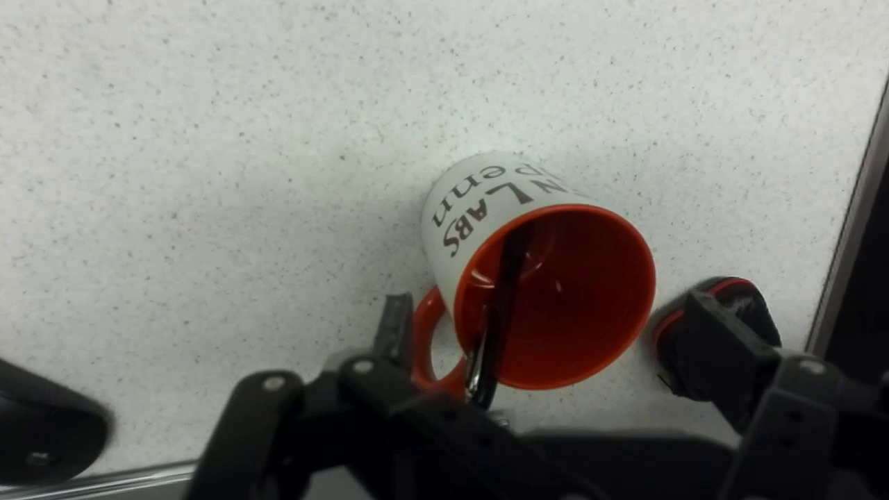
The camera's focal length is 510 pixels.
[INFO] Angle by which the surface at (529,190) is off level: 90 degrees
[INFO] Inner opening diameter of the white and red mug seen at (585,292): 0.079 m
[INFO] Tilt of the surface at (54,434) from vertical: 69 degrees
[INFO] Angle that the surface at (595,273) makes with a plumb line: 5 degrees
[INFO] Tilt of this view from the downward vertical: 24 degrees
